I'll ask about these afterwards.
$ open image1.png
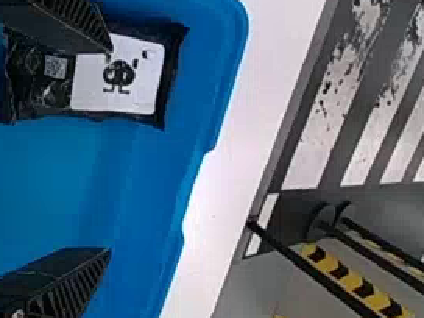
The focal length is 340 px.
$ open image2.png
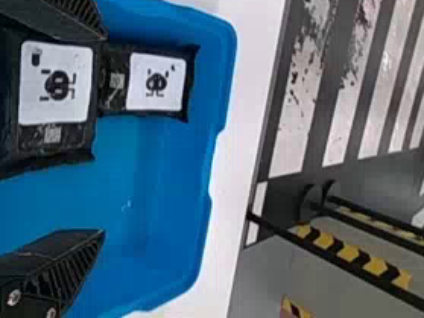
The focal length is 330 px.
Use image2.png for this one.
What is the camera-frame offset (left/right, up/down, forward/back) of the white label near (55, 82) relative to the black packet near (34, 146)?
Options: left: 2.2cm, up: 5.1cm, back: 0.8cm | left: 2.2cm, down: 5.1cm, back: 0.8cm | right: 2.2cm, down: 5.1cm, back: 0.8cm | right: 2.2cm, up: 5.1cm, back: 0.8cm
right: 2.2cm, up: 5.1cm, back: 0.8cm
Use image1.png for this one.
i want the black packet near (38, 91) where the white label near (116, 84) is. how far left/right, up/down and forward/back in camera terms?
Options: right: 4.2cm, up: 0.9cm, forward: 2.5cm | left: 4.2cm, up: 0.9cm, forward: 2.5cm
right: 4.2cm, up: 0.9cm, forward: 2.5cm
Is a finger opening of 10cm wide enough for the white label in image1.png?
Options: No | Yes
Yes
